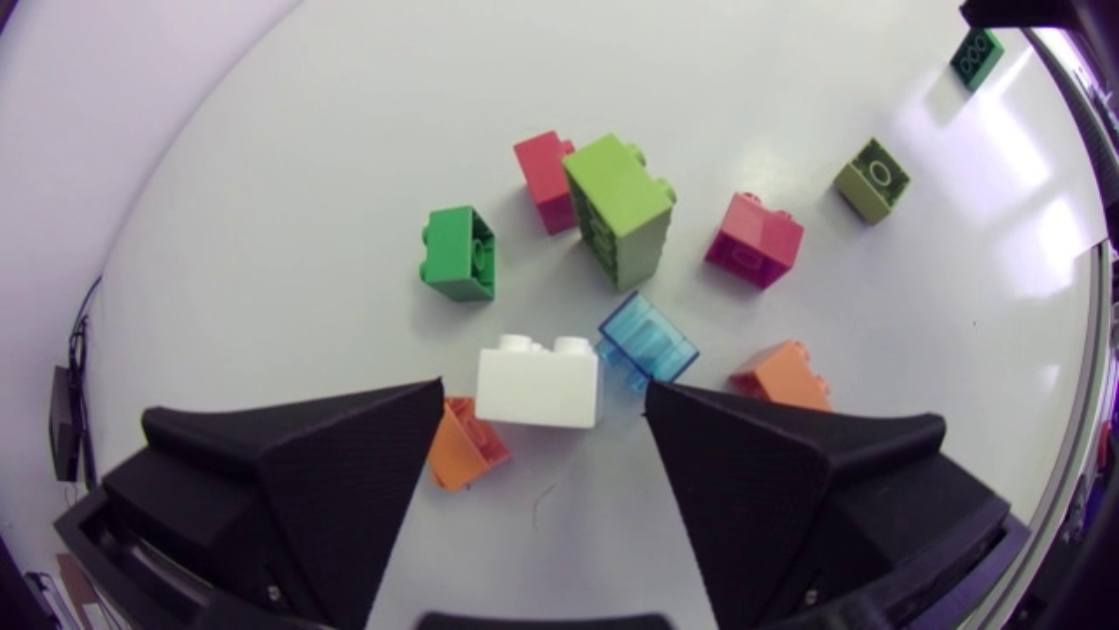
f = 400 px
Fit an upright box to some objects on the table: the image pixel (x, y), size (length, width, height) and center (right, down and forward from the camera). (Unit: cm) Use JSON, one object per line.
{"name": "lime green toy brick", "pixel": [623, 214], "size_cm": [3.4, 2.5, 6.3], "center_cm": [2.1, -2.9, 13.8]}
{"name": "red toy brick", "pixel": [757, 244], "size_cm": [3.1, 2.4, 3.1], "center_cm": [7.7, -2.6, 14.5]}
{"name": "lime green toy brick", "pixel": [458, 263], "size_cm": [3.3, 2.4, 3.1], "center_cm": [-4.0, -2.2, 16.2]}

